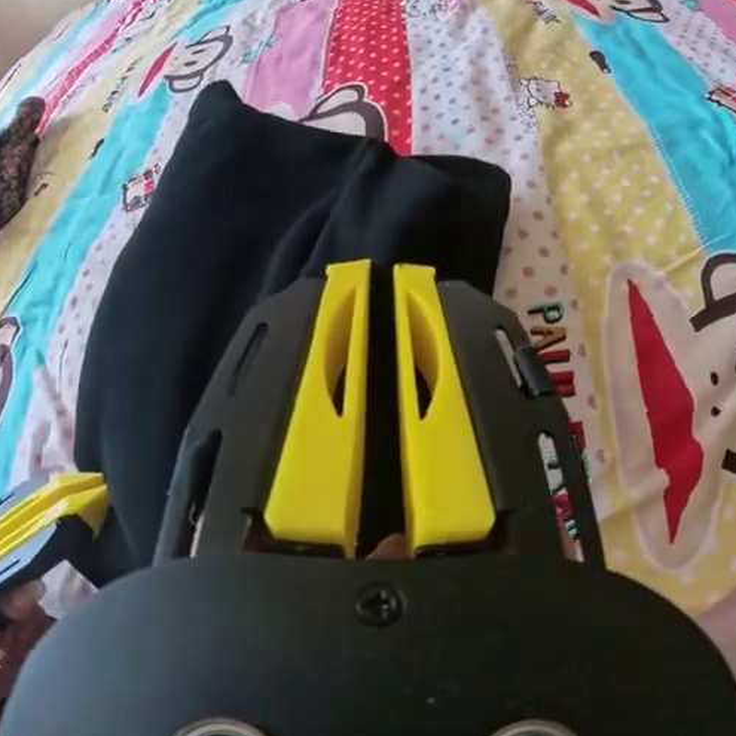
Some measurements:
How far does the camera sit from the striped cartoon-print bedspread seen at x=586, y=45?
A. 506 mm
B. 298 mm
B.

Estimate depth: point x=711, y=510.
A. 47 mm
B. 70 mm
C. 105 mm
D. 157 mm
D.

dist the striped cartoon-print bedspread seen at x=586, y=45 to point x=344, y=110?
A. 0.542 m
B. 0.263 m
B.

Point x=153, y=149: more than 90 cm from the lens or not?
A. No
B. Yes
A.

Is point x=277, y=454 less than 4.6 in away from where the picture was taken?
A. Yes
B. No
A.

